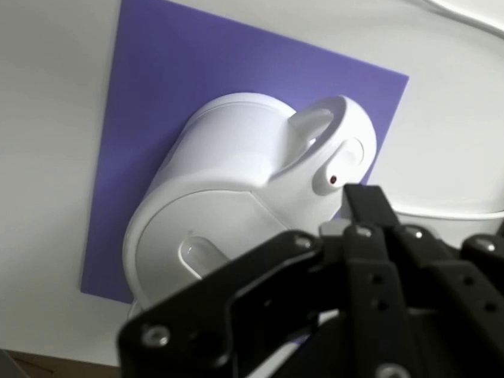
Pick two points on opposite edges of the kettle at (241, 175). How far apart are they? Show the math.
Real size ≈ 15.6 cm
Opposite edges: (128, 226), (369, 119)
Size in the image = √((369 - 128)² + (226 - 119)²) = 264 px
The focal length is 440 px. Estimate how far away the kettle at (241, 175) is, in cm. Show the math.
Depth = focal length · real size / size in the image = 440 · 15.6 / 264 = 26.0 cm
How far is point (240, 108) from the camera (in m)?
0.359
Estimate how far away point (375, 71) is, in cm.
39.1
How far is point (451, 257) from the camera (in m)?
0.113
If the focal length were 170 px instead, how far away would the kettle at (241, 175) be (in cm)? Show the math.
Depth = focal length · real size / size in the image = 170 · 15.6 / 264 = 10.0 cm
